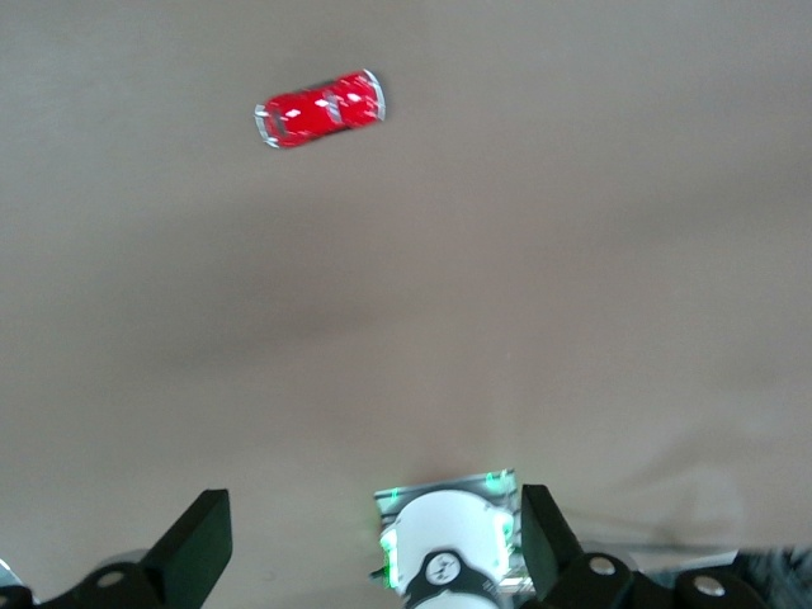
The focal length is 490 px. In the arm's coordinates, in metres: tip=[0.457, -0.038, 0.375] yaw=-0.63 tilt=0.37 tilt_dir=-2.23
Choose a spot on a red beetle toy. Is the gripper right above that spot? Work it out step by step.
Red beetle toy: pixel (348, 102)
Going straight down, the gripper lands at: (403, 206)
Offset right in the image ≈ -0.048 m
Offset up in the image ≈ 0.101 m
Image right, in the arm's axes = (cos(yaw), sin(yaw)) = (cos(-0.63), sin(-0.63)) = (0.808, -0.589)
Image up, in the arm's axes = (-sin(yaw), cos(yaw)) = (0.589, 0.808)
Move = offset right × image right + offset up × image up = -0.048 × (0.808, -0.589) + 0.101 × (0.589, 0.808) = (0.021, 0.110) m
New position = tip + move = (0.457, -0.038) + (0.021, 0.110) = (0.478, 0.072) m
Length of the move = √(0.021² + 0.110²) = 0.112 m
Lined up (within 0.02 m)? 0.112 ≥ 0.02, so no
